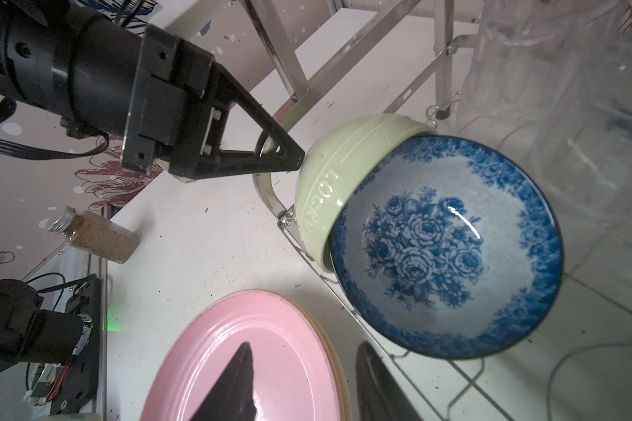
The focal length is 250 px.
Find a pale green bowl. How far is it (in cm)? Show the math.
Location: (334, 169)
Edges: (301, 237), (393, 114)
Size in the image = sqrt((393 - 301)^2 + (237 - 114)^2) = 154 px
Actual size: about 9.0 cm
Depth = focal length * actual size / size in the image = 250 * 9.0 / 154 = 14.6 cm
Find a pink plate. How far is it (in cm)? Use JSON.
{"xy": [283, 362], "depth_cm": 22.4}
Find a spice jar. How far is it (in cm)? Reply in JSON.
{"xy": [96, 232], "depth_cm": 40.2}
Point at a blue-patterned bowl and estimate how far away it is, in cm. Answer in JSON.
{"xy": [444, 245], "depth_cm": 15.5}
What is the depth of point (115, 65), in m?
0.126
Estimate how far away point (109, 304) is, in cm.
40.8
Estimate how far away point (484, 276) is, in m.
0.142
